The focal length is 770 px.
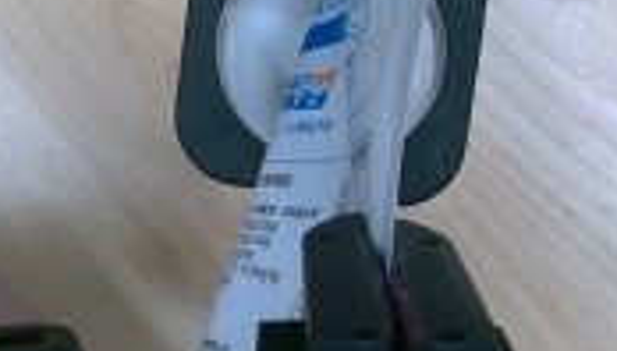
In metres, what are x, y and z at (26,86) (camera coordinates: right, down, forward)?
(-0.099, -0.031, 0.276)

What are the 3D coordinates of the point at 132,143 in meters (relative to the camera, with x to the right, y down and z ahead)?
(-0.062, -0.011, 0.276)

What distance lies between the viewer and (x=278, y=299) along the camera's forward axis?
5.47 inches

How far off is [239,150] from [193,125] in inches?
0.51

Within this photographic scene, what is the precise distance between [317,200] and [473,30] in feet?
0.257

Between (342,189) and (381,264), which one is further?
(342,189)

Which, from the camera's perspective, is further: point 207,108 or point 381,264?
point 207,108

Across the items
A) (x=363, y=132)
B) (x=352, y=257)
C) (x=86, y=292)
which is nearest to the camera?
(x=352, y=257)

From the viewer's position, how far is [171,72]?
0.907 ft

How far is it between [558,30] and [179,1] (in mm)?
134

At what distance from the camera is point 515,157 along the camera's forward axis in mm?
277

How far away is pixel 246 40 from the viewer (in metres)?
0.196

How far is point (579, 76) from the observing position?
0.914 feet

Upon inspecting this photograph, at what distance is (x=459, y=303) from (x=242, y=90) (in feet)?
0.394

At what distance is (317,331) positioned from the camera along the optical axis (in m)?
0.080

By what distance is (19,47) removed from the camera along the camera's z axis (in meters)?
0.276

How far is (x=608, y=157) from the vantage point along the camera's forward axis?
0.278m
